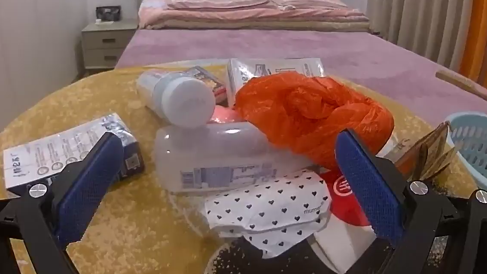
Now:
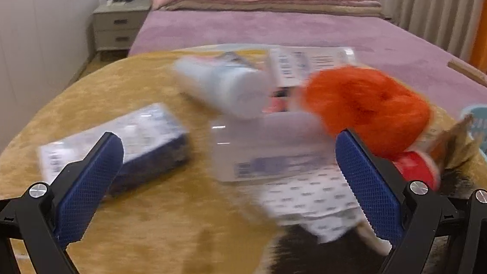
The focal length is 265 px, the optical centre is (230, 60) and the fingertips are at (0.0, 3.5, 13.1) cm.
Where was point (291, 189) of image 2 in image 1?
[235, 201]
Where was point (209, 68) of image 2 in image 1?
[160, 79]
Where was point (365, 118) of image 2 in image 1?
[308, 127]
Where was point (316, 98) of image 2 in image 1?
[251, 105]
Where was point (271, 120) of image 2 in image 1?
[218, 130]
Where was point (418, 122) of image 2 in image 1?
[375, 131]
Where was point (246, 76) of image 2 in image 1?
[188, 85]
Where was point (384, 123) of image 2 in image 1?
[328, 132]
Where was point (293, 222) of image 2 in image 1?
[235, 235]
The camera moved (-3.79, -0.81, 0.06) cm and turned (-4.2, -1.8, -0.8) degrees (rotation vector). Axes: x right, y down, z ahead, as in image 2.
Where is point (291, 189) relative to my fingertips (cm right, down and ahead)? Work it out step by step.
In image 1: (235, 201)
Lens distortion: too large to triangulate
Depth ≈ 17.2 cm
Right of the camera ≈ 4.4 cm
Down from the camera ≈ 9.4 cm
From the fingertips = (right, down, depth) − fingertips = (4.4, 9.4, 17.2) − (0.0, 3.5, 13.1) = (4.4, 5.9, 4.1) cm
Between the fingers? no
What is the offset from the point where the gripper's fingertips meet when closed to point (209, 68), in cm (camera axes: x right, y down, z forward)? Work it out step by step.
In image 1: (160, 79)
Lens distortion: small
With the camera's turn undone = (160, 79) rotated by (4.2, 1.8, 0.8) degrees = (169, 59)
Disparity in x = 169 − 209 = -40 px
Pixels from centre = 169 − 230 = -61 px
Depth = (focal length × move right − pixels from centre × move ahead) / disparity = (265 × (-3.79) − (-61) × 0.06) / (-40) = (-1004.35 − (-3.66)) / (-40) = -1000.69 / (-40) = 25.0 cm
Right of the camera = (x − centre x) × depth / focal length = (209 − 230) × 25.0 / 265 = -2.0 cm
Down from the camera = (y − centre y) × depth / focal length = (68 − 60) × 25.0 / 265 = 0.8 cm
From the fingertips = (right, down, depth) − fingertips = (-2.0, 0.8, 25.0) − (0.0, 3.5, 13.1) = (-2.0, -2.7, 11.9) cm
Between the fingers? no
